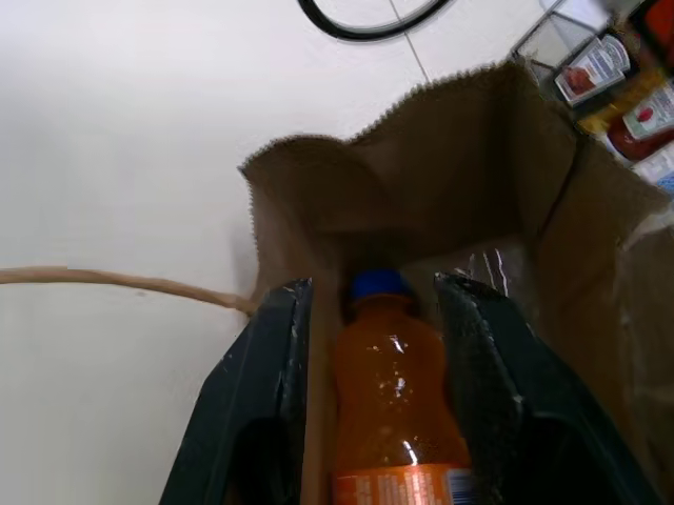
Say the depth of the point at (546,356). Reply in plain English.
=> 0.064 m, roughly.
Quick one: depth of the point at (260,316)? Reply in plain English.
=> The camera is 0.077 m from the point at (260,316).
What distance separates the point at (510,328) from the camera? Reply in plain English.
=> 0.069 m.
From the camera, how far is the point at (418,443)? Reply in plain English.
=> Depth: 0.154 m.
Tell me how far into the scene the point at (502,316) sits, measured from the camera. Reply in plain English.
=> It's about 0.073 m away.
